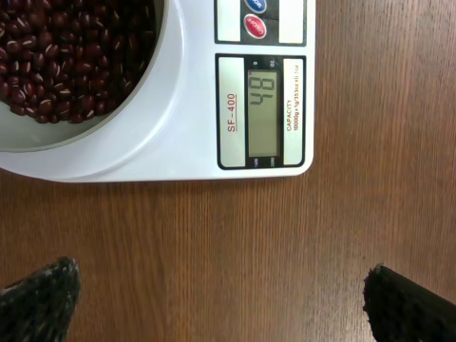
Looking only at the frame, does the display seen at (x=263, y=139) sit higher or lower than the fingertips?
Higher.
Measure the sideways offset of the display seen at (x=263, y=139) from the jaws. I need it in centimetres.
2.3 cm right.
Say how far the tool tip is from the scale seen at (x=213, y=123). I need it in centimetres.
11.0 cm.
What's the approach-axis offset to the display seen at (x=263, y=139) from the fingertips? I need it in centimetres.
11.0 cm.
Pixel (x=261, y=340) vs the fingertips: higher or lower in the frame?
Lower.
